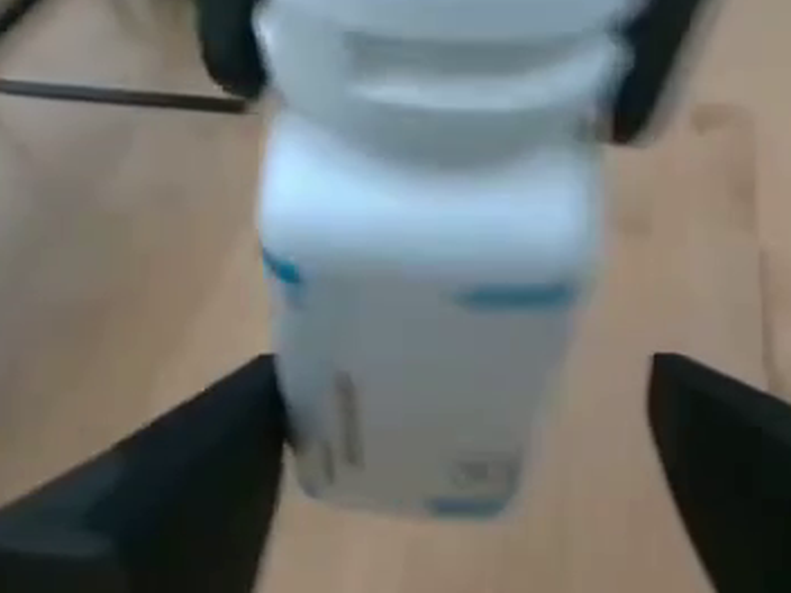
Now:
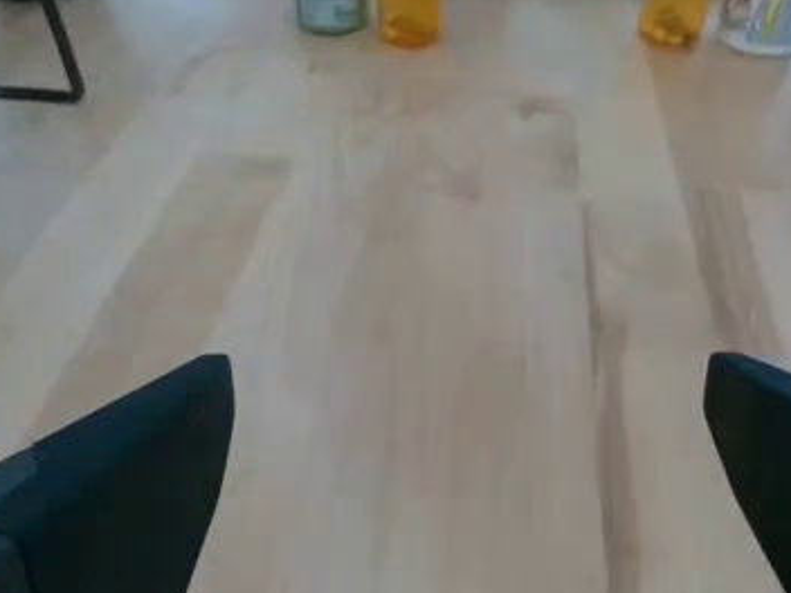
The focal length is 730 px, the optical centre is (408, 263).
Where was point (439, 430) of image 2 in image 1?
[609, 506]
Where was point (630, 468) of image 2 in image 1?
out of view
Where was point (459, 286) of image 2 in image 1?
[629, 340]
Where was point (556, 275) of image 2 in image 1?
[731, 331]
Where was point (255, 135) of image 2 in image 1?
hidden
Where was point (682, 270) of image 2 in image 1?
out of view
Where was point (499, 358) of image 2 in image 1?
hidden
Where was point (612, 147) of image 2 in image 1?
out of view
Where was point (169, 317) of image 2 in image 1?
hidden
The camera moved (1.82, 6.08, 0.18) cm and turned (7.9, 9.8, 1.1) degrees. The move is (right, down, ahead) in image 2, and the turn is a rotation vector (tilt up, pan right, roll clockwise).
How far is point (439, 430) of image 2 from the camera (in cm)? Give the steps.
Same point in image 1: (609, 506)
Lens distortion: small
With the camera's turn undone = (609, 506) rotated by (-7.9, -9.8, -1.1) degrees = (492, 611)
Shift in y = 611 - 430 = 181 px
Pixels from centre = 611 - 263 = 348 px
Depth = (focal length * move down - pixels from centre * move ahead) / shift = (730 * 6.08 - 348 * 0.18) / 181 = (4438.4 - 62.64) / 181 = 4375.76 / 181 = 24.2 cm
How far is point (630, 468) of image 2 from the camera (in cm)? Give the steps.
Same point in image 1: out of view, so can't triangulate
Estimated depth: about 22.9 cm
